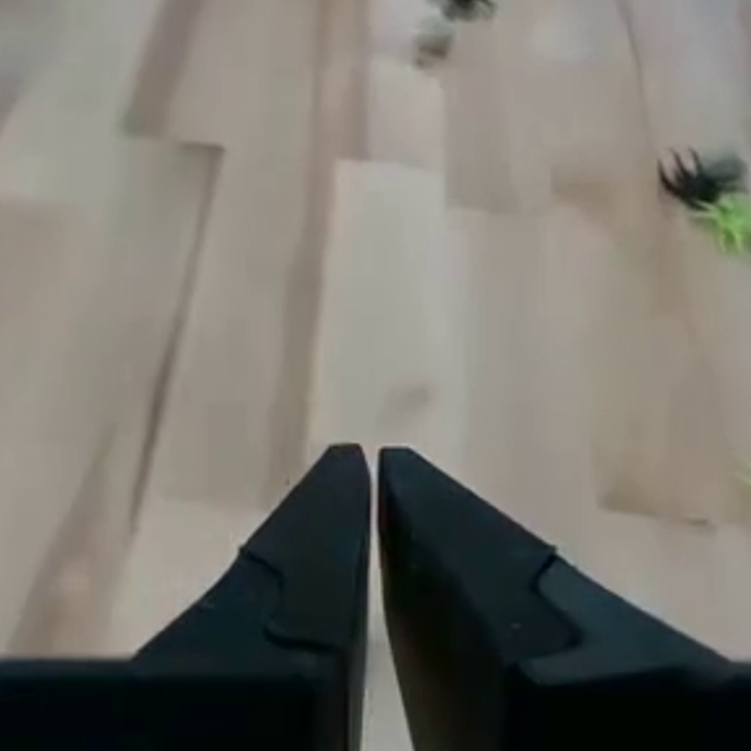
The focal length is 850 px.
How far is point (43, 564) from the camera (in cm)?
22.2
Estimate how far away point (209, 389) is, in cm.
26.1
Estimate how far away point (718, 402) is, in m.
0.27
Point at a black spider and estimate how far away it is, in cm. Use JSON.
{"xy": [697, 183], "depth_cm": 33.8}
